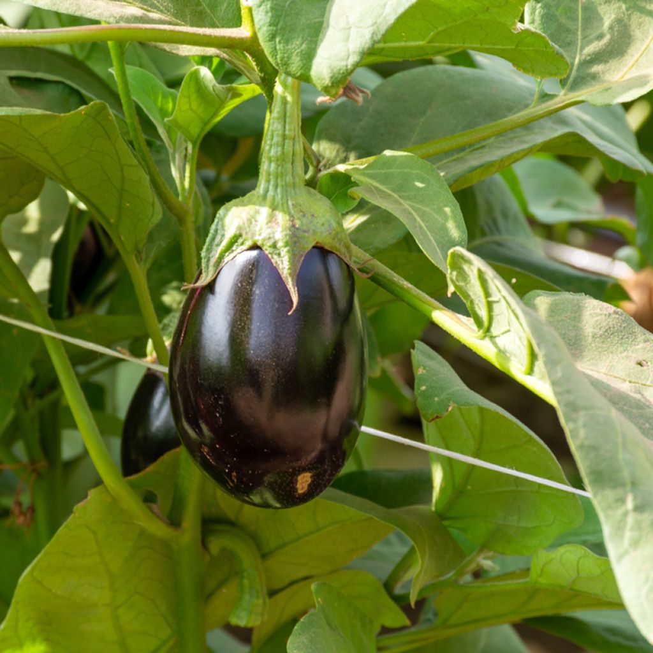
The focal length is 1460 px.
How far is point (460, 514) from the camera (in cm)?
82.5
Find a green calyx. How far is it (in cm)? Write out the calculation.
Pixel: (277, 204)
Edges: (293, 309), (299, 82)
Size in pixels = sqrt((299 - 293)**2 + (309 - 82)**2) = 227 px
Real size ~ 10.2 cm
Depth = focal length * real size / size in pixels = 1460 * 10.2 / 227 = 65.6 cm
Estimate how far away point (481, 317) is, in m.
0.629
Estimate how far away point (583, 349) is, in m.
0.639
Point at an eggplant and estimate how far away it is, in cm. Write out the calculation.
Pixel: (271, 377)
Edges: (262, 506), (270, 259)
Size in pixels = sqrt((270 - 262)**2 + (506 - 259)**2) = 247 px
Real size ~ 11.0 cm
Depth = focal length * real size / size in pixels = 1460 * 11.0 / 247 = 65.0 cm
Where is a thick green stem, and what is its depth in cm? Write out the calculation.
Pixel: (148, 159)
Edges: (109, 44), (195, 269)
Size in pixels = sqrt((195 - 109)**2 + (269 - 44)**2) = 241 px
Real size ~ 12.1 cm
Depth = focal length * real size / size in pixels = 1460 * 12.1 / 241 = 73.3 cm
